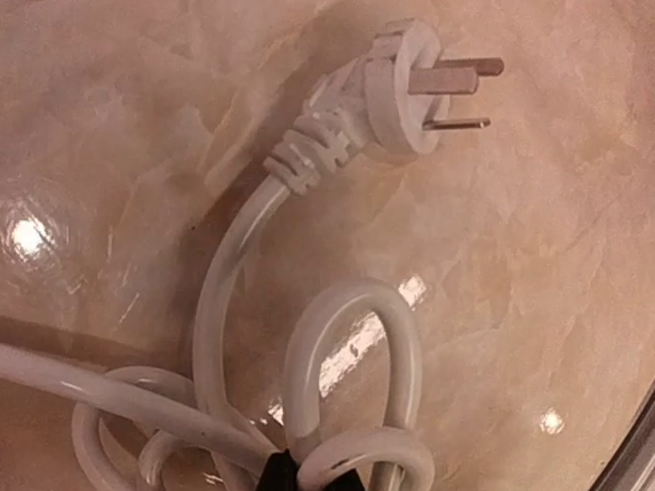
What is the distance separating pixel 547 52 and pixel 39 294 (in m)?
0.191

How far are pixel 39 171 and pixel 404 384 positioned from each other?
0.357ft

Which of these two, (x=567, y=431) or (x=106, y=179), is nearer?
(x=106, y=179)

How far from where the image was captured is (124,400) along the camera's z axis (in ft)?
0.292

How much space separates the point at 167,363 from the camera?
0.114m

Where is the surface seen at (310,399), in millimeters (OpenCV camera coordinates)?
(-3, 33, 97)

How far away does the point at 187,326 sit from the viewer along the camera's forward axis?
0.116 meters

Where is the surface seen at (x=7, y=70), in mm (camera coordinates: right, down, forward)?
(-82, -45, 96)

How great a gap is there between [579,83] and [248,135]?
0.459 feet

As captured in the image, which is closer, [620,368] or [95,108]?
[95,108]

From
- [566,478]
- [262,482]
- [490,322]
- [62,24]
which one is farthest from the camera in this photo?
[566,478]

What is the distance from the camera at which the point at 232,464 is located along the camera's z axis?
0.326 ft

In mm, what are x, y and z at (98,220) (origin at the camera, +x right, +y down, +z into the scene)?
(-57, -6, 107)

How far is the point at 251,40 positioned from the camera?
0.120 m

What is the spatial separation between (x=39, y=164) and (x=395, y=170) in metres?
0.098

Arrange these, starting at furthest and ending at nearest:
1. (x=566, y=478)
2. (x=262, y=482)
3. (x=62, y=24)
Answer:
(x=566, y=478) → (x=62, y=24) → (x=262, y=482)

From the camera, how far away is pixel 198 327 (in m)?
0.113

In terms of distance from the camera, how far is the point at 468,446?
0.494 ft

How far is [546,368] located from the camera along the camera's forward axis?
16.3 cm

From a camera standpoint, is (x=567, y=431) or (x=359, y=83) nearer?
(x=359, y=83)

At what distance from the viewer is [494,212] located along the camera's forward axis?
0.495ft

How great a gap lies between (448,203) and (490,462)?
9.6 centimetres

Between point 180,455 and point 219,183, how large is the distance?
75mm
